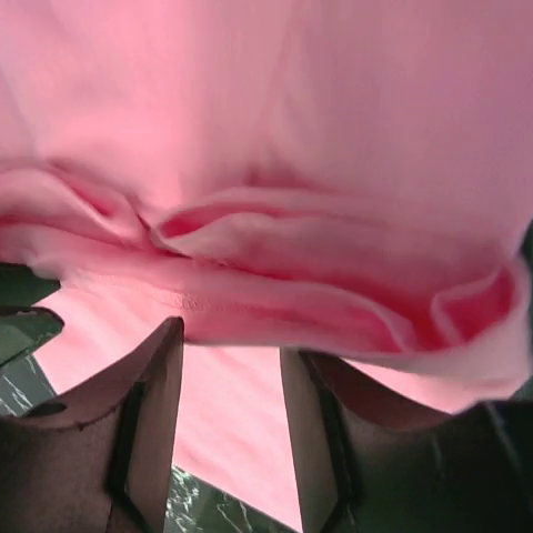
Laterally, the pink cloth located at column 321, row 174 lies away from the gripper tips by 25 millimetres right.
Seen from the camera, the pink cloth lies at a depth of 116 millimetres.
